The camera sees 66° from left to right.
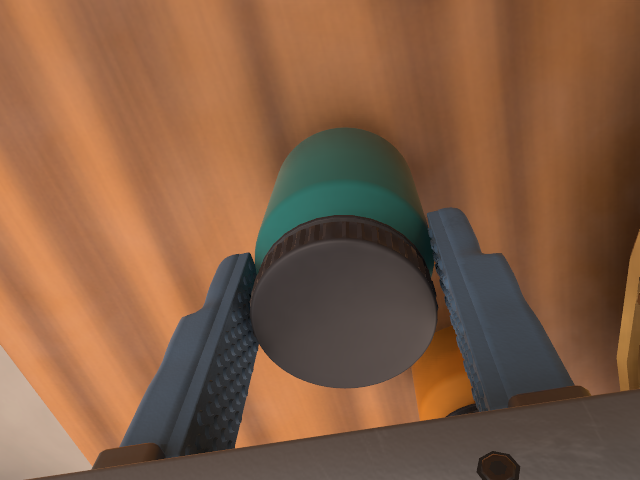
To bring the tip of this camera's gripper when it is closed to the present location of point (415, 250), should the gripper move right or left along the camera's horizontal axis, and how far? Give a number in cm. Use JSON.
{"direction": "right", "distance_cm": 1.8}

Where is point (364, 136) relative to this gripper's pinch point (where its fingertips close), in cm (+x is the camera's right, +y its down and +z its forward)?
(0.9, -4.4, 2.4)

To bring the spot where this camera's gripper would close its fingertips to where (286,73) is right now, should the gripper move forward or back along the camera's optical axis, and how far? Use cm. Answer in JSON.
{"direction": "forward", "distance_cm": 3.8}

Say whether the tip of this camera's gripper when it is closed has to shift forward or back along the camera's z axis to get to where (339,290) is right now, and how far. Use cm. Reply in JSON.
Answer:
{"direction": "back", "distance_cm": 3.2}

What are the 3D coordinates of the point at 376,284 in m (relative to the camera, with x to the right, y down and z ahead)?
(0.014, 0.011, 0.121)

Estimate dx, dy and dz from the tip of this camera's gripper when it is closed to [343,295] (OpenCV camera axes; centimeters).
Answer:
(-0.1, 0.8, -3.1)

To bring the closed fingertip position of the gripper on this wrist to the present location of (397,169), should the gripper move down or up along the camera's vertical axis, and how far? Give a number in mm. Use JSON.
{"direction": "up", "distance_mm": 29}

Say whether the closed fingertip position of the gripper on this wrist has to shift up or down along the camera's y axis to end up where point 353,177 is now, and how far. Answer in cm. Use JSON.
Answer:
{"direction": "up", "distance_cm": 2.4}

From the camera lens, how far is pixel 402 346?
130 millimetres

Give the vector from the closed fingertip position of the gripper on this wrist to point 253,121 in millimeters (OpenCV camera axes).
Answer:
(-35, -55, 48)

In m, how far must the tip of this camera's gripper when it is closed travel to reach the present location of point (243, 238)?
0.087

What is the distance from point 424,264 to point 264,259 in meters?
0.043

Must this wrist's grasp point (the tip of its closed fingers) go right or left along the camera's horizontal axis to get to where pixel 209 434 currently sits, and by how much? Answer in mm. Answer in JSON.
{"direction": "left", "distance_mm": 30}

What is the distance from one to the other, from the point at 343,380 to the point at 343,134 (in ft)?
0.287

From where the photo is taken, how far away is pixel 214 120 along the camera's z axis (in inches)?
7.99

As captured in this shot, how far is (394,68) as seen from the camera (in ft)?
0.622

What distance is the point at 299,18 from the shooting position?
18.3cm

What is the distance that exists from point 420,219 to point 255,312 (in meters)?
0.055

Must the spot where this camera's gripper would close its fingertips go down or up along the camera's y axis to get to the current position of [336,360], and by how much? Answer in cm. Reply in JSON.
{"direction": "down", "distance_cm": 2.7}

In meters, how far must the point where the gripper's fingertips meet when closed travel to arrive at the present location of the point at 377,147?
0.044
